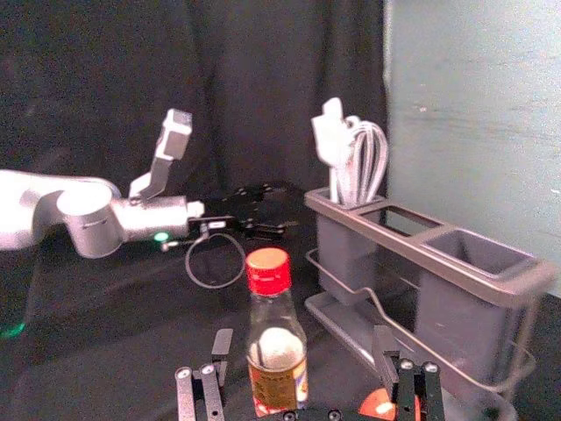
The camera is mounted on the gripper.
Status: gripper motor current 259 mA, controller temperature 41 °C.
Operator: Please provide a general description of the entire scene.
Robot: A glass container with a label stands on a dark surface in front of the gripper, with a grey rack to its right holding a bundled white cable. A silver and white robotic arm extends from the left. Dark fabric hangs in the background, next to a pale panel on the right.
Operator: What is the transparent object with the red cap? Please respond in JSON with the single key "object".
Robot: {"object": "bottle"}
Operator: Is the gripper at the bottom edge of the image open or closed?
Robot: The gripper is open.
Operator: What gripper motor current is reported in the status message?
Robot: The reported gripper motor current is 259 mA.
Operator: Quick one: depth of point (x=475, y=32), in cm?
Robot: The depth is 72.1 centimeters.
Operator: depth from camera for the bottle located at (x=279, y=369)
I need it in cm.
Robot: Its depth is about 24.8 centimeters.
